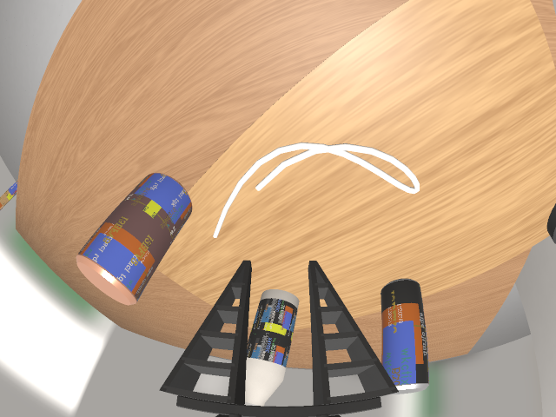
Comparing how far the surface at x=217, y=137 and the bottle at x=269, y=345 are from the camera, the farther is the bottle at x=269, y=345.
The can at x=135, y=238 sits 0.166 m from the camera.
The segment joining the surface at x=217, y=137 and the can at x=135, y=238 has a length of 0.107 m.
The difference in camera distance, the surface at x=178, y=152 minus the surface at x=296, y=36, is 0.081 m.
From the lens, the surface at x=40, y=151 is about 0.255 m away.
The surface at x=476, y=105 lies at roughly 0.118 m from the camera.
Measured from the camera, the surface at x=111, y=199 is 0.280 m away.
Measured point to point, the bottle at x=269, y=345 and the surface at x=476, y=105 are 0.320 m apart.
